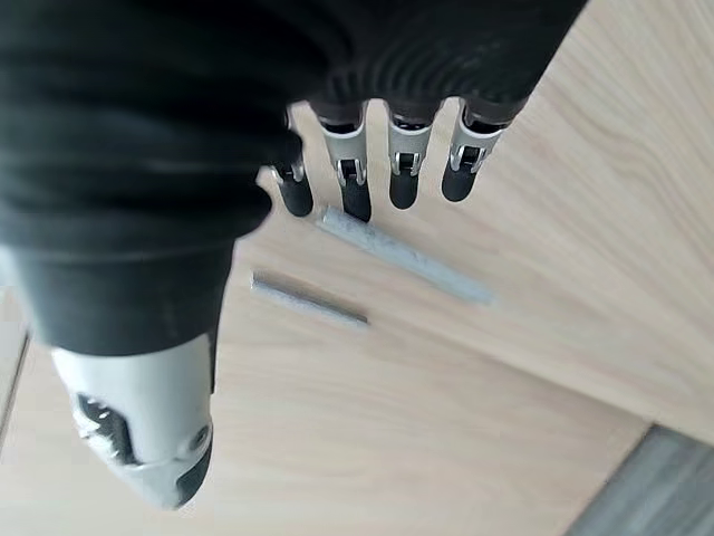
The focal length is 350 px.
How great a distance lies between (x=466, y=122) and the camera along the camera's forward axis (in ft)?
0.423

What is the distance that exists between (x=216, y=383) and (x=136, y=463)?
0.639ft

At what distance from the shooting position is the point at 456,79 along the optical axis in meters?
0.071

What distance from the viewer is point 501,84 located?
0.074 m

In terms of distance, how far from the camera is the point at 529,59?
7.0cm

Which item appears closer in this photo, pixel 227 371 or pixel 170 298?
pixel 170 298

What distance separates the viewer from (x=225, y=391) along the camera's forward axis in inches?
10.62

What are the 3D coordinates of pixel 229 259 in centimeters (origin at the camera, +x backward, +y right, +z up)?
(-7.1, -2.2, 0.5)

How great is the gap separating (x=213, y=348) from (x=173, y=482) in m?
0.034

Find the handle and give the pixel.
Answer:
[404, 258]

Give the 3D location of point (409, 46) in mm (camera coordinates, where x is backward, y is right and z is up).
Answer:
(-61, 12, 41)

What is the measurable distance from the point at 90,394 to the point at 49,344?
12 millimetres

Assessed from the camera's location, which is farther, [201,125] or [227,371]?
[227,371]

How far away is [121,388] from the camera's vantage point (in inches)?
2.52

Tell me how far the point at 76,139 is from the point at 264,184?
7.07 inches

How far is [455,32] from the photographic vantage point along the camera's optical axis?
0.060 metres

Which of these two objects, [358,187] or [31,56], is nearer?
[31,56]

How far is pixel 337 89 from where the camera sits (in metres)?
0.069
